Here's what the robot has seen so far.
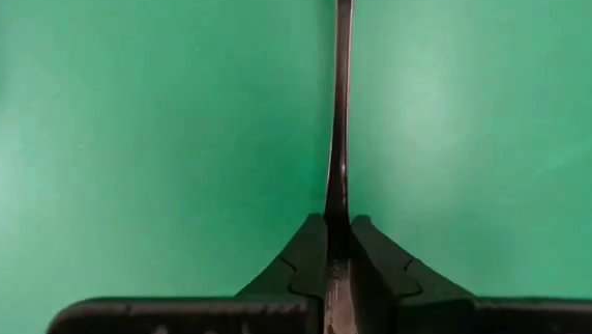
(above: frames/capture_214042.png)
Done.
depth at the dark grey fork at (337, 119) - 113 millimeters.
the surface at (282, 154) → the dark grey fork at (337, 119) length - 23 millimeters.
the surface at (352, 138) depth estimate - 117 millimeters.
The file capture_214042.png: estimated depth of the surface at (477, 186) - 116 millimeters.
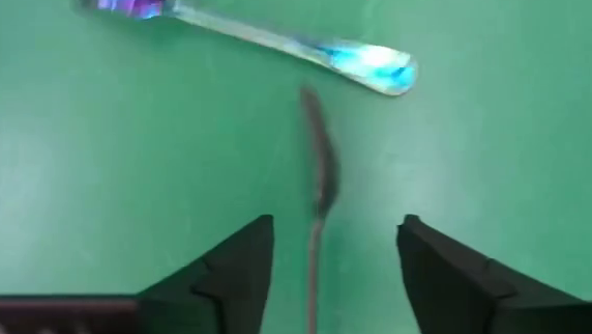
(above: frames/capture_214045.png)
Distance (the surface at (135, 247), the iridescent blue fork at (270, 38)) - 137 millimeters.
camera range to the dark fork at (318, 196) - 180 millimeters.
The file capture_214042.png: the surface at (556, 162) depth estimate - 114 millimeters.
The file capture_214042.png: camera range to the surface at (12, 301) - 131 millimeters.
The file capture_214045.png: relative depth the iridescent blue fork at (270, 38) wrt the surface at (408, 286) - 97 millimeters.
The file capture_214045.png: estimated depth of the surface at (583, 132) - 174 millimeters.
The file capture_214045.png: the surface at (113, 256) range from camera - 183 millimeters.
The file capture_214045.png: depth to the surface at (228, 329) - 64 millimeters.
